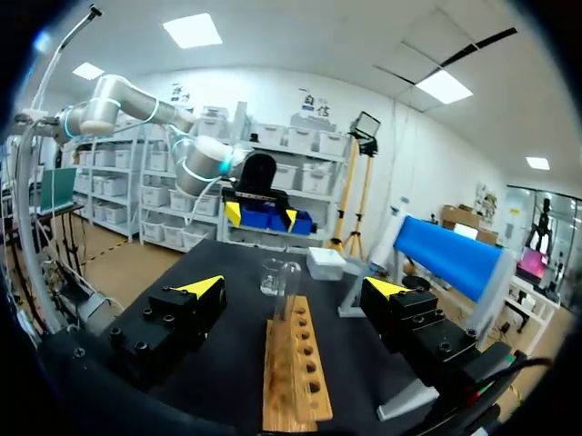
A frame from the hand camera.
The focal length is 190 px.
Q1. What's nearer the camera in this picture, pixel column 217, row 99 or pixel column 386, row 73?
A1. I'd say pixel column 386, row 73.

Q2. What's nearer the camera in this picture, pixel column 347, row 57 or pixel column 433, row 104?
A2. I'd say pixel column 347, row 57.

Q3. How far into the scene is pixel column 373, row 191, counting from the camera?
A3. It's about 2.49 meters away.

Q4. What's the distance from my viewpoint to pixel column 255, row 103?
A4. Around 2.20 meters.

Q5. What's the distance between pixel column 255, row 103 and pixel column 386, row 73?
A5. About 1.76 meters, straight-line.

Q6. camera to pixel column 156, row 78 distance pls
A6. 1.96 meters from the camera.

